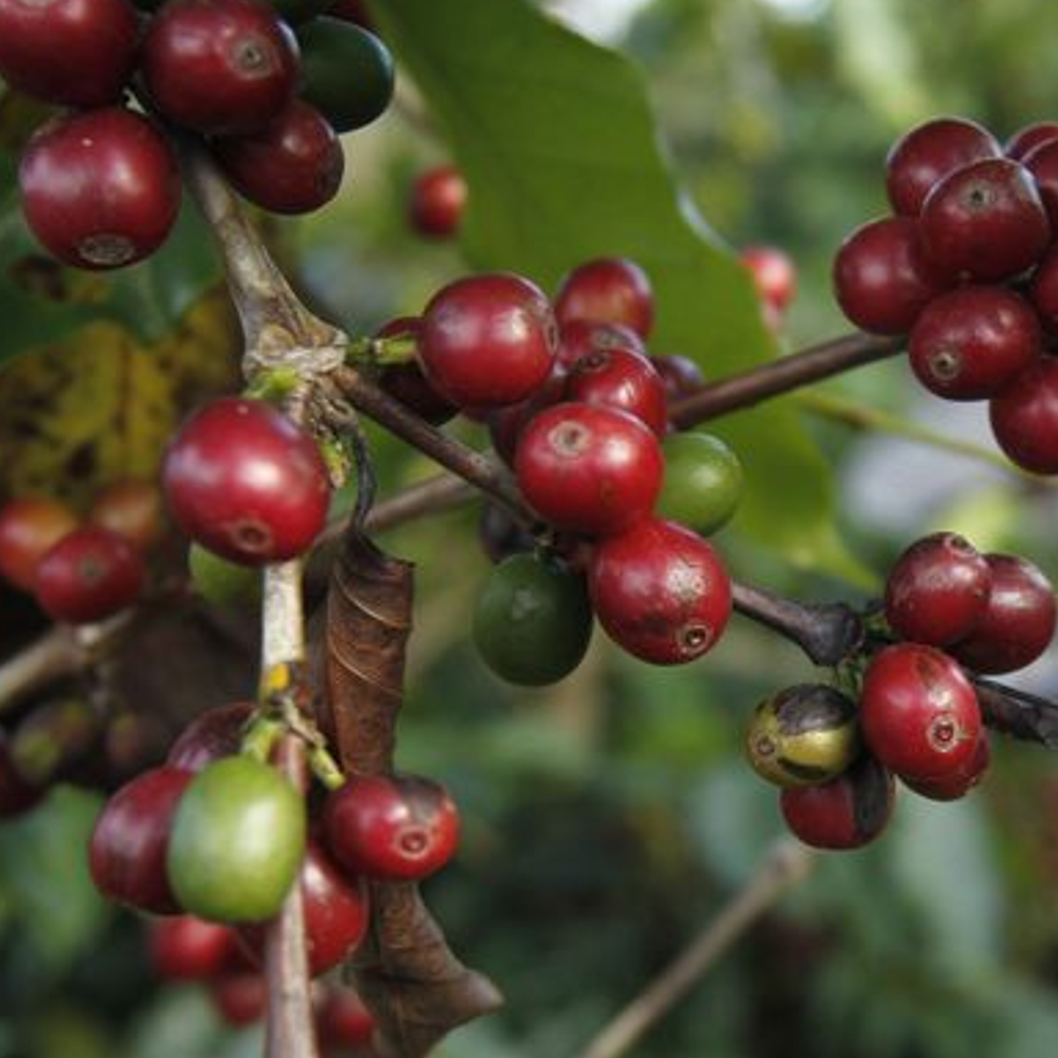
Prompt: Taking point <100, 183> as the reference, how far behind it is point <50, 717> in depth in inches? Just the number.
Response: 2.6

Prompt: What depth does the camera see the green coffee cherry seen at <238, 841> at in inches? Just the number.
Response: 7.4

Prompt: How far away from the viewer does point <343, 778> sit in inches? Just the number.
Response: 8.2

